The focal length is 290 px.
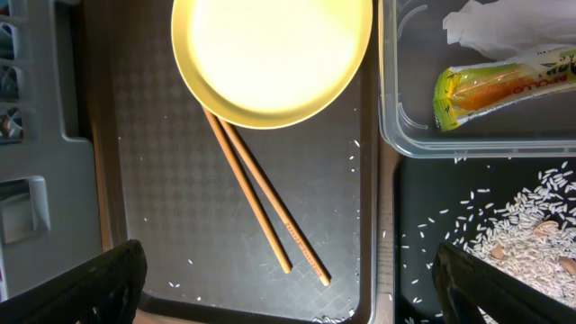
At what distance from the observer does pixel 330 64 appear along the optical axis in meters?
0.263

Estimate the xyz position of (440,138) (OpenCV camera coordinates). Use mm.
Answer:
(130, -19, 244)

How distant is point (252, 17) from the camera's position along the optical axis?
27.7 cm

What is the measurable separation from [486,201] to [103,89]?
40.7 cm

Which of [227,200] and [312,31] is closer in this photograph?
[312,31]

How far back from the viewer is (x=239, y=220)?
1.013 ft

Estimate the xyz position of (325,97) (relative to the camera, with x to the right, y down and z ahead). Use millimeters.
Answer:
(36, -57, 264)

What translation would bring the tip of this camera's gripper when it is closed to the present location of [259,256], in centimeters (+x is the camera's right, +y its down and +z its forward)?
(-2.7, 6.6, 21.3)

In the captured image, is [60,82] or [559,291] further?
[60,82]

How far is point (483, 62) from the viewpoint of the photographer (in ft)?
0.751

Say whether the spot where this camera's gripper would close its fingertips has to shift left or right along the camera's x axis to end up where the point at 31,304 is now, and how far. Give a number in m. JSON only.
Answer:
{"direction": "left", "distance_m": 0.052}

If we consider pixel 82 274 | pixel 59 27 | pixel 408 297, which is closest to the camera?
pixel 82 274

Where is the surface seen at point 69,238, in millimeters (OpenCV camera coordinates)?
(-243, 88, 325)

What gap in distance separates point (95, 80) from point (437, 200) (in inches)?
15.07

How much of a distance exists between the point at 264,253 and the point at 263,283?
3.4cm

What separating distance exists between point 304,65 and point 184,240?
0.758 feet

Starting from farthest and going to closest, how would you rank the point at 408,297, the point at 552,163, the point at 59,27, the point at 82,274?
the point at 59,27, the point at 408,297, the point at 552,163, the point at 82,274

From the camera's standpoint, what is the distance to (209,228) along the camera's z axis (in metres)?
0.320

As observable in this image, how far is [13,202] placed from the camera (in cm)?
27.8

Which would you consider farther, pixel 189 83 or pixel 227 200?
pixel 227 200

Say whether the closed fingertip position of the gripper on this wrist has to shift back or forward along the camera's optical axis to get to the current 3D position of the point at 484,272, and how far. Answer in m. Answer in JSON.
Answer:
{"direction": "back", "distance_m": 0.023}

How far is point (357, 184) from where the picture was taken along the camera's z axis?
0.271 metres

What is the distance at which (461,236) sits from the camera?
25.3cm

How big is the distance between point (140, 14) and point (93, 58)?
79 millimetres

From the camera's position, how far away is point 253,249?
30.9 cm

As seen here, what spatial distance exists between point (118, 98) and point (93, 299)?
31.0 cm

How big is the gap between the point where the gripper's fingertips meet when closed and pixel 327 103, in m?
0.184
